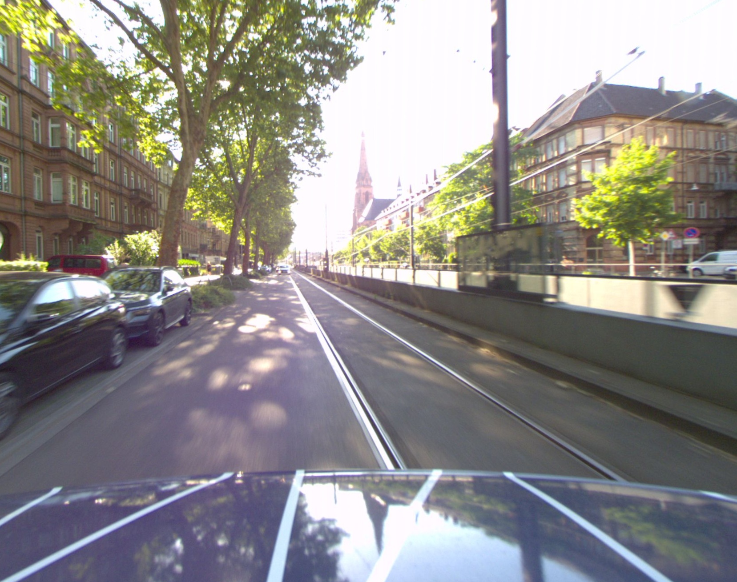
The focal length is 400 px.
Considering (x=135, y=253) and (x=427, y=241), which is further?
(x=427, y=241)

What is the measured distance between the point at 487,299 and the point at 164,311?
625 centimetres

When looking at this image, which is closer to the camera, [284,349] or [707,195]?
[284,349]

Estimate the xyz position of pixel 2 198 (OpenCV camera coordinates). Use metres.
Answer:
(-20.60, -5.18, 19.44)

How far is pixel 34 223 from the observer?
22014 millimetres

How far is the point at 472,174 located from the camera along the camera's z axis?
5117 cm

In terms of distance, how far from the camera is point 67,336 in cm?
424

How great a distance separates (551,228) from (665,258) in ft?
35.3

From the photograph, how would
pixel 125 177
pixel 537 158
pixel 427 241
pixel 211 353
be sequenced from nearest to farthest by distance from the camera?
1. pixel 211 353
2. pixel 125 177
3. pixel 537 158
4. pixel 427 241

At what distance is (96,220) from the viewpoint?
30602 mm

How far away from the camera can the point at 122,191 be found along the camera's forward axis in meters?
35.5

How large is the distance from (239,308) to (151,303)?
294 inches

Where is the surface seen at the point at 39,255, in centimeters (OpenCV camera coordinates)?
(-2170, -229, 2333)

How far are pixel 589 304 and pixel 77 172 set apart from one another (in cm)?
3102

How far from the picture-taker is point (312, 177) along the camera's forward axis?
102 feet

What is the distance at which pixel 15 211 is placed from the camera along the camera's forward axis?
20.4m

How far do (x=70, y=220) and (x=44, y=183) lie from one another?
9.03 ft

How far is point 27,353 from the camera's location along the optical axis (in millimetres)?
3504

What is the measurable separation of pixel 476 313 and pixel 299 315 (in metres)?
6.35

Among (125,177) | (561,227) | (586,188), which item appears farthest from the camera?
(561,227)

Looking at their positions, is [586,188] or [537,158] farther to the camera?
[537,158]

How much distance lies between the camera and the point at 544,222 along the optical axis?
2025 inches

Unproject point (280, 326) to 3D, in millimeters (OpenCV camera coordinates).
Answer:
(-2361, 918, 10413)
